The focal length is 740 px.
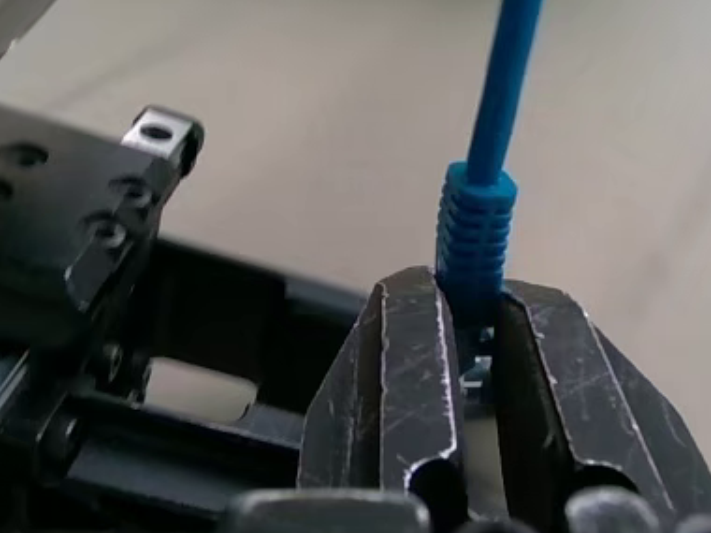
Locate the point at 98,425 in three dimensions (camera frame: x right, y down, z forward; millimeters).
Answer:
(-34, 21, 101)

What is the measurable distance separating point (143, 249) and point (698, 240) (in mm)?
122

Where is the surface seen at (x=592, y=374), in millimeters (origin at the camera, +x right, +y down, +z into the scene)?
(24, 11, 72)

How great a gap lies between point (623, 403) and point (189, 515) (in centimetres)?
5.6

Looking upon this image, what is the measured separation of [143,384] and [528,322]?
0.248ft

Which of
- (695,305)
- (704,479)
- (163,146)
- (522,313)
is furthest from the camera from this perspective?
(695,305)

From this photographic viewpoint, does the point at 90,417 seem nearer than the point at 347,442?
No

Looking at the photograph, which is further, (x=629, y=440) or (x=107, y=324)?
(x=107, y=324)

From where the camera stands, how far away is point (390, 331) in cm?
7.9

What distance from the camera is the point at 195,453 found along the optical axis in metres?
0.101

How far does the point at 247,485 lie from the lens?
99mm

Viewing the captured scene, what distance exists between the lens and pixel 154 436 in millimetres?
102

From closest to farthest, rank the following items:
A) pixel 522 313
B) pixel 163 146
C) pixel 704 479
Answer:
pixel 704 479 < pixel 522 313 < pixel 163 146

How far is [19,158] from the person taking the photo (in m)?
0.107

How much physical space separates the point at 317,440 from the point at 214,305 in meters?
0.064

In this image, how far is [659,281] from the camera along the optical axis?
0.524 ft

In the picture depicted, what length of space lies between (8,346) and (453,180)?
0.057m

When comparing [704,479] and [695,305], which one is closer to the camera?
[704,479]

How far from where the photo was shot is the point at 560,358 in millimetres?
74

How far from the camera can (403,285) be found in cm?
8.9

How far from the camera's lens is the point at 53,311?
90mm

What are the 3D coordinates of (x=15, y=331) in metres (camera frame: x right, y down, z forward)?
(-0.040, 0.008, 0.090)
